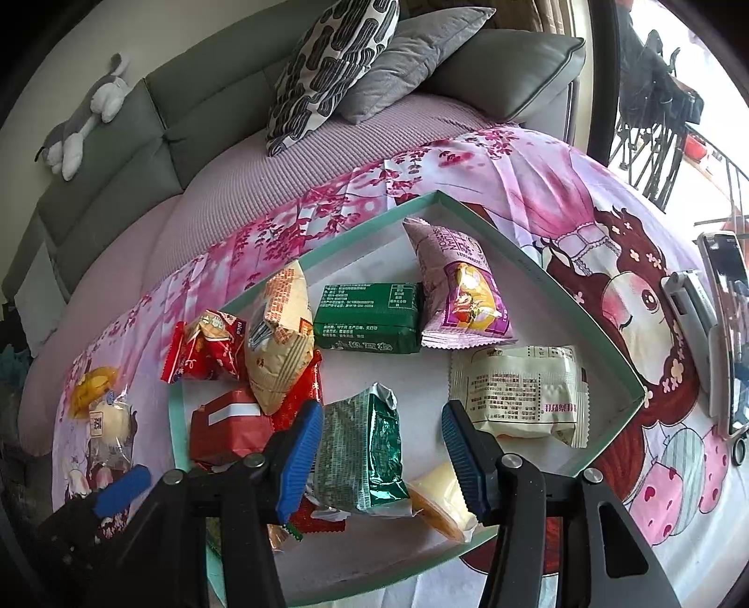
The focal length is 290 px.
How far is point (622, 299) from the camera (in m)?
0.16
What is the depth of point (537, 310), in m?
0.18
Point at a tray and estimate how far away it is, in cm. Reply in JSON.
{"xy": [378, 552], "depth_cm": 13.0}
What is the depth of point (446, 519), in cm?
10.3
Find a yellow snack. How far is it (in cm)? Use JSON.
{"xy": [279, 340], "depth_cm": 14.5}
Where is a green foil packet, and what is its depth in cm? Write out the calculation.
Location: (373, 317)
Opposite edges: (367, 283), (367, 351)
Size in the image = 351 - 283 = 68 px
Real size ≈ 4.6 cm
Depth = focal length * real size / size in the image = 290 * 4.6 / 68 = 19.6 cm
